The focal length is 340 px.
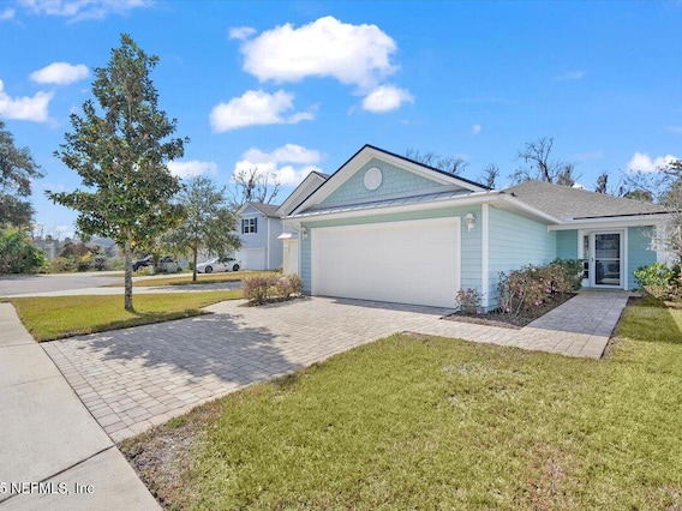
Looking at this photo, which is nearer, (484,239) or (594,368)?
(594,368)

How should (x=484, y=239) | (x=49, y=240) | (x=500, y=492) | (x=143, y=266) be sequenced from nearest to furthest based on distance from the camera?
(x=500, y=492) → (x=484, y=239) → (x=143, y=266) → (x=49, y=240)

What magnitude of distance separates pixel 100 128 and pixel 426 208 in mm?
8743

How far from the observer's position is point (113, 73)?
29.1 ft

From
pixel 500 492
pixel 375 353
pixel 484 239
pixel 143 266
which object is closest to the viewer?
pixel 500 492

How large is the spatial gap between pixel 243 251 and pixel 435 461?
105 ft

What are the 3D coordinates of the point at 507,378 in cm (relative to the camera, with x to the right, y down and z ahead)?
(202, 150, 410)

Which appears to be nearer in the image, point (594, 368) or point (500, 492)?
point (500, 492)

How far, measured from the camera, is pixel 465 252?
8602mm

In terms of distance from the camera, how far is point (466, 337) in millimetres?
6088

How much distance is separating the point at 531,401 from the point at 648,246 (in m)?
12.1

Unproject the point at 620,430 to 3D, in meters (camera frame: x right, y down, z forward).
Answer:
(2.44, 1.52, 2.93)

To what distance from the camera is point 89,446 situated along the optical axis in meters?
3.00

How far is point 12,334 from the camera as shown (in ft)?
23.8

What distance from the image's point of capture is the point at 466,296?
318 inches

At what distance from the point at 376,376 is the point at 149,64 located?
32.8 ft

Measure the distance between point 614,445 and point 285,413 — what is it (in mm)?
2846

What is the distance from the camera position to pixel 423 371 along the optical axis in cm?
439

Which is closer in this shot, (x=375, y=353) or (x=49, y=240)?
(x=375, y=353)

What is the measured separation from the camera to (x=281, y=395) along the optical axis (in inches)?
152

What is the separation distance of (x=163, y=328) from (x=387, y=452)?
6.49 metres

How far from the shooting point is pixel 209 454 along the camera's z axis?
9.17 feet

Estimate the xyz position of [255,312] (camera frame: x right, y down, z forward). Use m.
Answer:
(-2.31, 1.54, 9.22)
